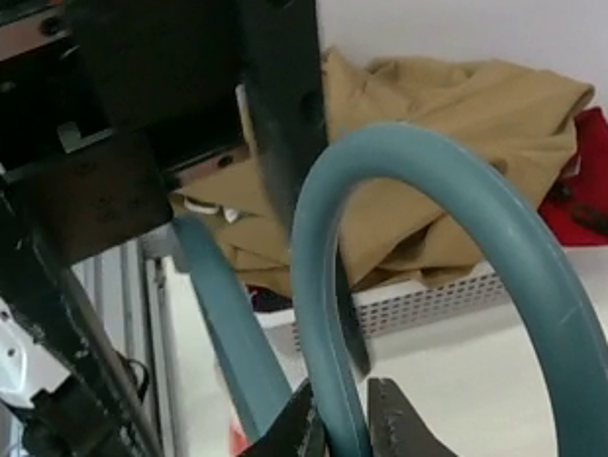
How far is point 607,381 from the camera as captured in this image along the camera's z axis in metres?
0.081

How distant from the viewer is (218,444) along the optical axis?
2.276 feet

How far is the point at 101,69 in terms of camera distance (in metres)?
0.202

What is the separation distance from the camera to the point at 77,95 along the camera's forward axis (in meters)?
0.212

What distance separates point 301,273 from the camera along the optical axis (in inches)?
4.73

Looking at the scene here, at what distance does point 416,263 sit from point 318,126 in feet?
1.457

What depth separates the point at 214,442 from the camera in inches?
27.33

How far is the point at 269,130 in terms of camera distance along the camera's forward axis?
22.3 cm

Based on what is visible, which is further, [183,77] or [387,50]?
[387,50]

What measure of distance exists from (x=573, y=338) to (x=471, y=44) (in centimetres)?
82.6

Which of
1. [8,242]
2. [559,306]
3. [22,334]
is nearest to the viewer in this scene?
[559,306]

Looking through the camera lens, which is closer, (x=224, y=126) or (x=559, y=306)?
(x=559, y=306)

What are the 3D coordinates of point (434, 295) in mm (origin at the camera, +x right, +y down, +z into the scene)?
(115, 62, 712)

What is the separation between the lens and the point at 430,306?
0.731m

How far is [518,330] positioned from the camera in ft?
2.467

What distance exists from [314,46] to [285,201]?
5.2 cm

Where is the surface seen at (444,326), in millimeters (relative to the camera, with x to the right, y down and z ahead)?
(134, 97, 762)

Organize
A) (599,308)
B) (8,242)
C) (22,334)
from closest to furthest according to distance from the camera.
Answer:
(8,242) < (22,334) < (599,308)

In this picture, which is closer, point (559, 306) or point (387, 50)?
point (559, 306)

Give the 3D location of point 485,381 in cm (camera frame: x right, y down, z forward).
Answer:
(16.4, 14.2, 71.3)

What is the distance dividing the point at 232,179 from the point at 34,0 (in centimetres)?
56.0

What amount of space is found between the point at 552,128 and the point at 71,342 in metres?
0.547

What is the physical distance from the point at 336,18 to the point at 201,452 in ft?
1.471
